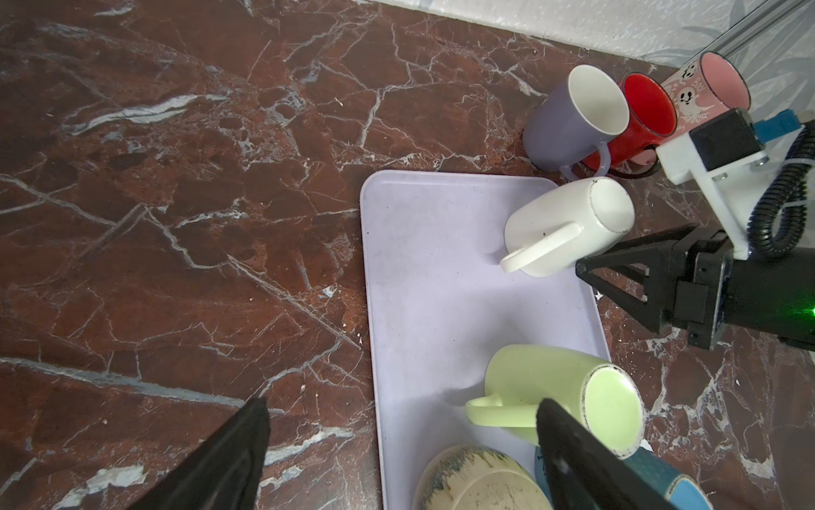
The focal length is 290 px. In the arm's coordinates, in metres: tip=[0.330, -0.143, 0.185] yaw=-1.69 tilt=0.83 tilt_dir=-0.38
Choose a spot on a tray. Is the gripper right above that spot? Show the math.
Tray: at (448, 309)
Where the gripper would land: (347, 382)
Error right in the image ~ 0.098 m
Error up in the image ~ 0.063 m
Image right, in the arm's axes = (cos(yaw), sin(yaw)) = (cos(-1.69), sin(-1.69)) = (-0.119, -0.993)
Image up, in the arm's axes = (-sin(yaw), cos(yaw)) = (0.993, -0.119)
Move = error right * image right + error up * image up = 0.098 * (-0.119, -0.993) + 0.063 * (0.993, -0.119) = (0.051, -0.105) m
Goal = tip + move = (0.330, -0.143) + (0.051, -0.105) = (0.381, -0.248) m
Distance to move = sqrt(0.051**2 + (-0.105)**2) = 0.117 m
Lined up (within 0.02 m)? 0.117 >= 0.02, so no
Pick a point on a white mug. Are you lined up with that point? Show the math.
White mug: at (578, 218)
Where the gripper would land: (347, 382)
Error right in the image ~ 0.188 m
Error up in the image ~ 0.129 m
Image right, in the arm's axes = (cos(yaw), sin(yaw)) = (cos(-1.69), sin(-1.69)) = (-0.119, -0.993)
Image up, in the arm's axes = (-sin(yaw), cos(yaw)) = (0.993, -0.119)
Move = error right * image right + error up * image up = 0.188 * (-0.119, -0.993) + 0.129 * (0.993, -0.119) = (0.106, -0.202) m
Goal = tip + move = (0.330, -0.143) + (0.106, -0.202) = (0.436, -0.345) m
Distance to move = sqrt(0.106**2 + (-0.202)**2) = 0.228 m
Lined up (within 0.02 m)? 0.228 >= 0.02, so no
